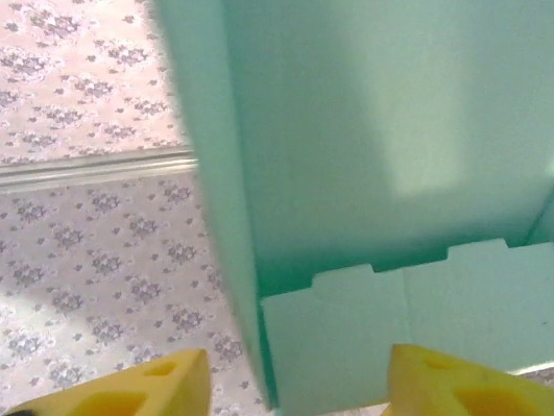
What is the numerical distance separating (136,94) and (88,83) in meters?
0.07

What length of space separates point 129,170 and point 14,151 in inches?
7.33

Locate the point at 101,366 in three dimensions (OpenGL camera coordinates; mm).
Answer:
(-280, -255, -658)

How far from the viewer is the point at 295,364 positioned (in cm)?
12.6

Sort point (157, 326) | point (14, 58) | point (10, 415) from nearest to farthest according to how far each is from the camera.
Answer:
point (10, 415) < point (14, 58) < point (157, 326)

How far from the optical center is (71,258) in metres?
0.72

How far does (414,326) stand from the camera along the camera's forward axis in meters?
0.13

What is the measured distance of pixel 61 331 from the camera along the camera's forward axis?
67.8 centimetres

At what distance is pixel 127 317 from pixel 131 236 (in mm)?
143

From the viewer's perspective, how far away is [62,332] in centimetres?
67.8

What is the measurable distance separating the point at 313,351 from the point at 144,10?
48.4 centimetres

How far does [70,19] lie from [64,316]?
1.520ft

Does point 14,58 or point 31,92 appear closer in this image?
point 14,58

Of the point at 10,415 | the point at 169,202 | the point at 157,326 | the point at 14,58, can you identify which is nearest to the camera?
the point at 10,415

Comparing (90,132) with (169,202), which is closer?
(90,132)

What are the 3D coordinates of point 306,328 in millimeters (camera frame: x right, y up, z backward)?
(9, -38, -126)

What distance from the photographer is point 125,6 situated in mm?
477

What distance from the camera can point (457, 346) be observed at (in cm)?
12.5

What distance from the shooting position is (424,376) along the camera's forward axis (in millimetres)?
72

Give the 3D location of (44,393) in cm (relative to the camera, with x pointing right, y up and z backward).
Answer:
(-36.2, -29.0, -64.2)

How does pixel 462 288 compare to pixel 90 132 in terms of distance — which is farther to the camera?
pixel 90 132

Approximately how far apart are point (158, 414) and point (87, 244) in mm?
741

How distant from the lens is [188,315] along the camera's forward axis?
2.267ft
